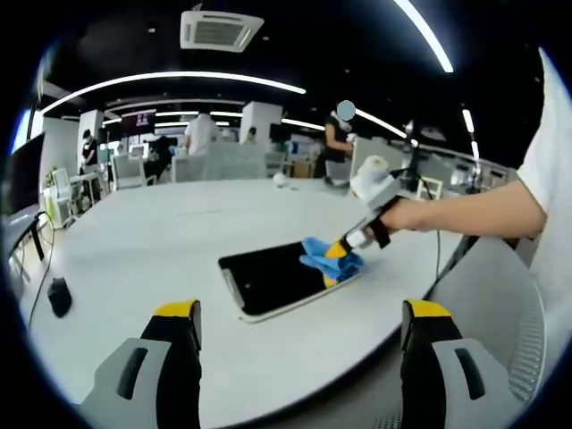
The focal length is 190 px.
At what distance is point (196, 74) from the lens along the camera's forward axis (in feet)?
8.989

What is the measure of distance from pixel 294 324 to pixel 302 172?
4.349m

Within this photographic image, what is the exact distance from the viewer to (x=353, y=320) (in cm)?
23.0

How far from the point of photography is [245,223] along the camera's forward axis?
0.516 m

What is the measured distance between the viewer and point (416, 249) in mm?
455

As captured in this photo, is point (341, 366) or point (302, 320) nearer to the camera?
point (341, 366)

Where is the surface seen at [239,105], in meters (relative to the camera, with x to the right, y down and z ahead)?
(-1.924, -3.799, 5.325)

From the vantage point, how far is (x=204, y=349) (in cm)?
15.9

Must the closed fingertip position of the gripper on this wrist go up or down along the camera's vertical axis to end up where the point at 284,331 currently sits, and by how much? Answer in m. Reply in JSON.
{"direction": "down", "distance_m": 0.089}

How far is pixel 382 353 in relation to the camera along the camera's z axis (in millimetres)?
177

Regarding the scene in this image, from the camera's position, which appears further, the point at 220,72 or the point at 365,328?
the point at 220,72

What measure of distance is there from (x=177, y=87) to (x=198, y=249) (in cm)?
555.1

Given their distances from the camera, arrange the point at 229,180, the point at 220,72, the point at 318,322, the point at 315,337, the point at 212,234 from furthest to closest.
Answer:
the point at 220,72 → the point at 229,180 → the point at 212,234 → the point at 318,322 → the point at 315,337

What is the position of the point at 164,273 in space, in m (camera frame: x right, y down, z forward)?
(-0.230, 0.096, 0.263)

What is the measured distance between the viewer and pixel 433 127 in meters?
3.538

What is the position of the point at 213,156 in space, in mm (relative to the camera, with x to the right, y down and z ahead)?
(-545, -404, 1110)

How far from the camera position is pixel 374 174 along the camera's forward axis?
10.55 inches

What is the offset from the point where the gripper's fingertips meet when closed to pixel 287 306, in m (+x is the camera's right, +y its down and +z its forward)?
(-0.010, 0.071, 0.120)

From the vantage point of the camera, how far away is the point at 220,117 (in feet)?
17.083

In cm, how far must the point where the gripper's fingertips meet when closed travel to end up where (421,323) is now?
8.5

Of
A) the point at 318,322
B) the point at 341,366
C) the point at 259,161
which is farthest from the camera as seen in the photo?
the point at 259,161

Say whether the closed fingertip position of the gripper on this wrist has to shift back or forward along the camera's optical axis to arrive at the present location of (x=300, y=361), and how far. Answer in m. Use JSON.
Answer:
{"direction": "forward", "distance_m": 0.041}

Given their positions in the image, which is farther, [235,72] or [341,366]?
[235,72]

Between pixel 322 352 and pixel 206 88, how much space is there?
5.876m

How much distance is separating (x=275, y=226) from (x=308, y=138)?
537.5cm

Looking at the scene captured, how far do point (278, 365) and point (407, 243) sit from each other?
48.9 centimetres

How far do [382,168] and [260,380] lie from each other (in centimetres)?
32.0
